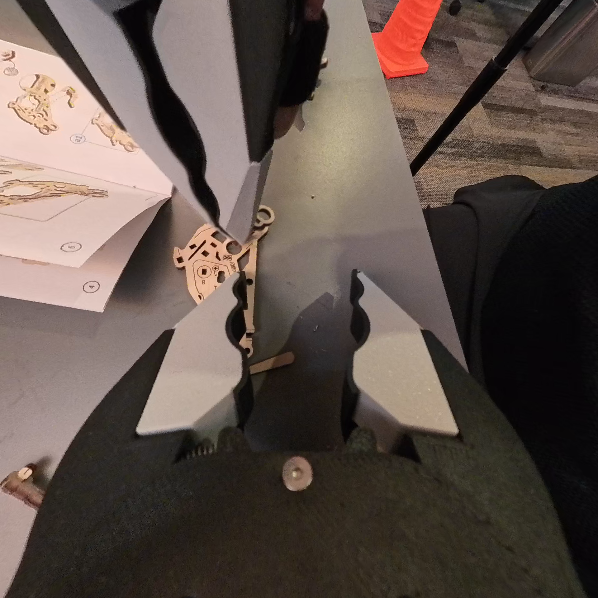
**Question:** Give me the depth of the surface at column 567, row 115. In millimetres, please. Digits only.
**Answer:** 1593

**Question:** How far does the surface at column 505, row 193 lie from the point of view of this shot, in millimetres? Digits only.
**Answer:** 273

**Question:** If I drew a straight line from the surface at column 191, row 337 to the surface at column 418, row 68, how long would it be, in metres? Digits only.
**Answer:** 1.895

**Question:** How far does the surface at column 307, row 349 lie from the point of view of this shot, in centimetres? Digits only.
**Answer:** 15.3

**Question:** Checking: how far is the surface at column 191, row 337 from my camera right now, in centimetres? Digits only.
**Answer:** 8.7

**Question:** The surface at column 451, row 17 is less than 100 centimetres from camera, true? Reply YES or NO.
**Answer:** NO.

